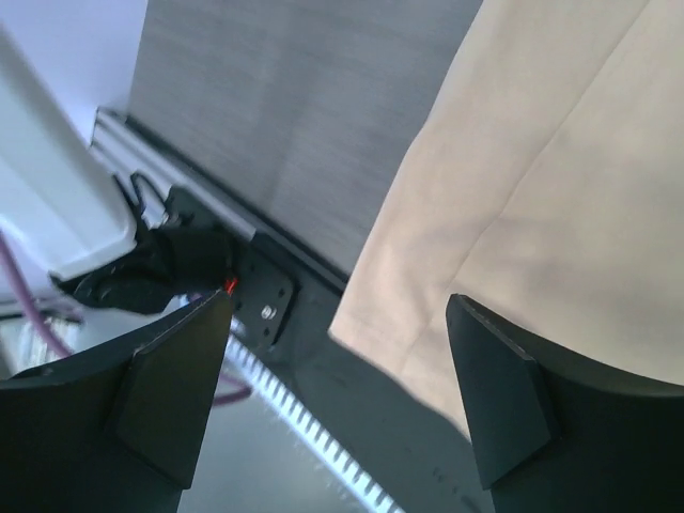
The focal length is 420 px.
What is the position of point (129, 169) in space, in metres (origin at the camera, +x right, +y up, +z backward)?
(-0.256, 0.103, -0.497)

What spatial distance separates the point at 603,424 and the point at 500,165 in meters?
0.206

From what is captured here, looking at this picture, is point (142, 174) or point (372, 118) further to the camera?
point (142, 174)

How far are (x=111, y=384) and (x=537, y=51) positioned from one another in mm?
252

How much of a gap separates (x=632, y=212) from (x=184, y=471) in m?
0.225

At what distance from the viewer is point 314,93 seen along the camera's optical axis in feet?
1.071

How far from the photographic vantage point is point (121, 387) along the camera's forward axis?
8.0 centimetres

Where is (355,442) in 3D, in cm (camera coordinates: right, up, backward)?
(0.9, -14.3, -31.9)

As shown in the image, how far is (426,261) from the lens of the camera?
0.905 ft

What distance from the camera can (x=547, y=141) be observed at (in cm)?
22.8

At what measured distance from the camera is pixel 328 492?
0.340m

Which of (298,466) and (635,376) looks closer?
(635,376)

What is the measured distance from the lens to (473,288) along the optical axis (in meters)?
0.258

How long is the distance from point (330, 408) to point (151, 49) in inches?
16.89

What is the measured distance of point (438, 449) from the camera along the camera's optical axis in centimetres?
27.7

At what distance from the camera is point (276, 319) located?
35.1 centimetres

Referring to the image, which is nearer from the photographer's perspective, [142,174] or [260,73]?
[260,73]
